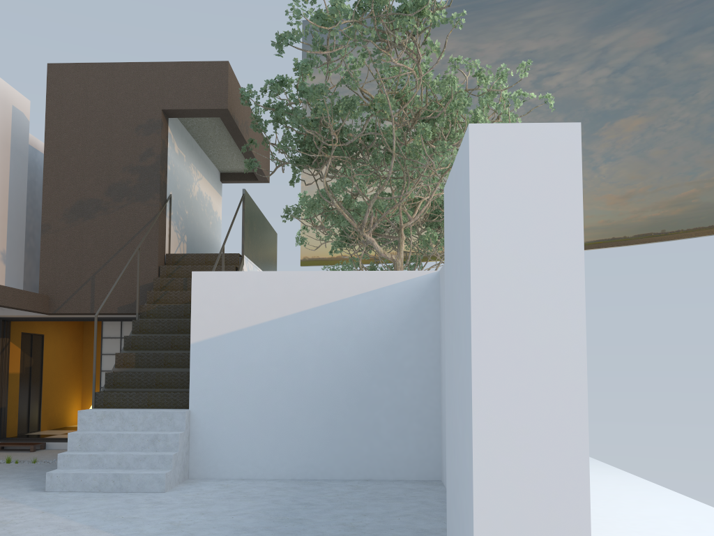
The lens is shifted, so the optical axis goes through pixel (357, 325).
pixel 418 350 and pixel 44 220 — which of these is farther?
pixel 44 220

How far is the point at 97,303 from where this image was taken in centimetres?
895

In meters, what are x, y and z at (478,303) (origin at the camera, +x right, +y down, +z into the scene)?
(0.52, -0.10, 2.64)

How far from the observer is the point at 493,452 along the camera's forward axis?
2.59 metres

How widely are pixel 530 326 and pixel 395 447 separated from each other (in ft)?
13.7

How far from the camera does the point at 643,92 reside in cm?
1774

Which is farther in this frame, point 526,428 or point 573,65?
point 573,65

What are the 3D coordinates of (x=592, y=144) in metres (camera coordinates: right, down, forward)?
(7.08, -5.48, 18.53)

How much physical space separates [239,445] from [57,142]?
5.71 m

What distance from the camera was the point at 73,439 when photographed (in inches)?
249

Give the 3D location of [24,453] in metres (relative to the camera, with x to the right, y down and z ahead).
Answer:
(-4.84, 1.85, 8.94)

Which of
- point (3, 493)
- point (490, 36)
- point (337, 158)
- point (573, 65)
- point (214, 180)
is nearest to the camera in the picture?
point (3, 493)

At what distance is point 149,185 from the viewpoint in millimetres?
9053

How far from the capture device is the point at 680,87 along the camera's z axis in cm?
1711

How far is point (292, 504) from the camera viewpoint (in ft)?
17.5

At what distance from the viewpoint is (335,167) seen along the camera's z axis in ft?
28.5

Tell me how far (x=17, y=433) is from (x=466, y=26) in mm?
18232

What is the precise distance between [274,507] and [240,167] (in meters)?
8.64

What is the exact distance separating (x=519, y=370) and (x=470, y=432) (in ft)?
1.11

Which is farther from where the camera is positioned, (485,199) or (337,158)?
(337,158)

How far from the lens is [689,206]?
55.1 ft

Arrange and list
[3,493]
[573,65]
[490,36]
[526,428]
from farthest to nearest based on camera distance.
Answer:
[490,36]
[573,65]
[3,493]
[526,428]

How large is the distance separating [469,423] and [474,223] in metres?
0.87
